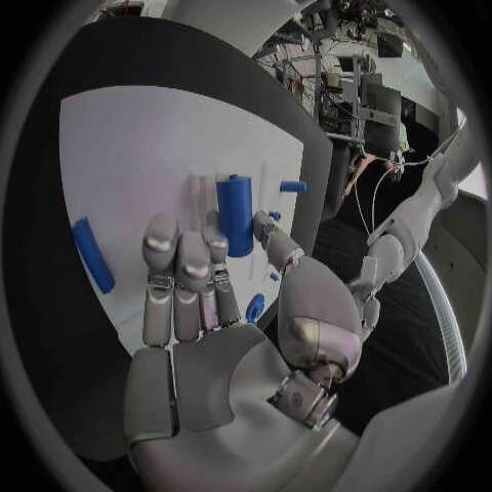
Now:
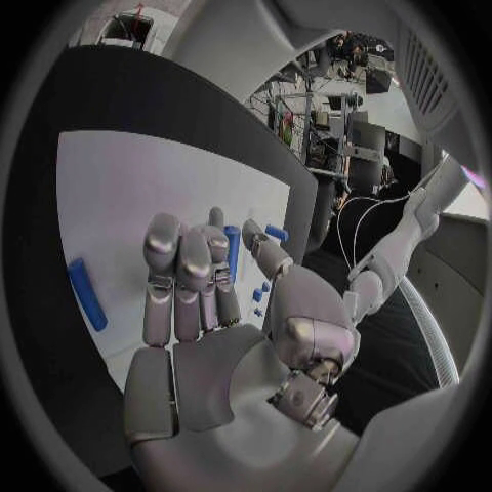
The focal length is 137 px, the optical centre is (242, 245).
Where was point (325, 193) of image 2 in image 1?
[340, 158]
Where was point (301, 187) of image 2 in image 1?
[316, 147]
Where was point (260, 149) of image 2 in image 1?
[271, 101]
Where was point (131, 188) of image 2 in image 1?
[137, 141]
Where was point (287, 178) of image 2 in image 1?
[301, 135]
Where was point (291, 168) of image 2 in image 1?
[305, 126]
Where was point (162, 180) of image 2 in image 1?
[169, 131]
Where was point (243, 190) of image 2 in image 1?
[256, 142]
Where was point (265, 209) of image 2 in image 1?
[280, 165]
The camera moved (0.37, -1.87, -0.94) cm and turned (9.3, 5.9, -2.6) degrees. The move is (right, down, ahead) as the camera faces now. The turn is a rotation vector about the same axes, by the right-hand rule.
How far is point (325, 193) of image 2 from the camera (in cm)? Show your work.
In image 1: (340, 158)
Lens distortion: too large to triangulate
Depth ~ 122.0 cm
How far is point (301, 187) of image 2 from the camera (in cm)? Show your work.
In image 1: (316, 147)
Lens distortion: too large to triangulate
Depth ~ 40.3 cm
